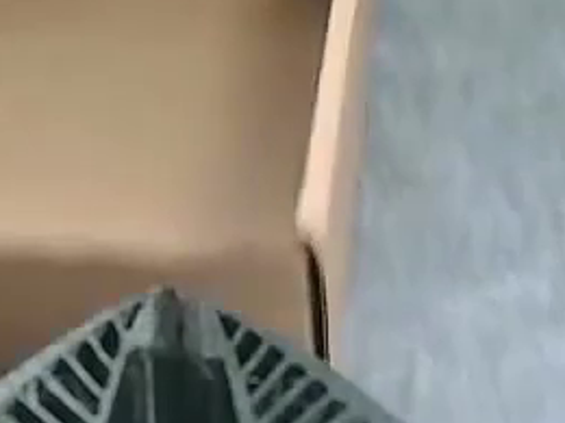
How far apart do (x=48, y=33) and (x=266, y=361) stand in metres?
0.249

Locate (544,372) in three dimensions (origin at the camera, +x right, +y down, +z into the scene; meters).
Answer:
(0.061, 0.037, 0.230)

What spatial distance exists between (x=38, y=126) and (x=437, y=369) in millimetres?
147

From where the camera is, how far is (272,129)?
0.299m

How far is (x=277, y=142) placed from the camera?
29.5cm

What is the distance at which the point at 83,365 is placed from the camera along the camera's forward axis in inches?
4.55

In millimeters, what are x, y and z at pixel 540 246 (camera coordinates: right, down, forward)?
(67, 9, 253)

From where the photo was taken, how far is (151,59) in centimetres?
32.1

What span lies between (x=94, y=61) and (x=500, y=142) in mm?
136

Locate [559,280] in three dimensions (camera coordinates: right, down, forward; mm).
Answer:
(69, 17, 246)

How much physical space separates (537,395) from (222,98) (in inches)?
5.35

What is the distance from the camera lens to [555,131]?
0.280m

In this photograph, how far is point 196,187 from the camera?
0.282m

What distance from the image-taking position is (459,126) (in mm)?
285

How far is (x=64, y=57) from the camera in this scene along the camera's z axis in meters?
0.327

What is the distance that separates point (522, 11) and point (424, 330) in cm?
13.5

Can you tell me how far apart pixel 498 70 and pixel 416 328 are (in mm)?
100

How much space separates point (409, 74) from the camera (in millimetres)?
304
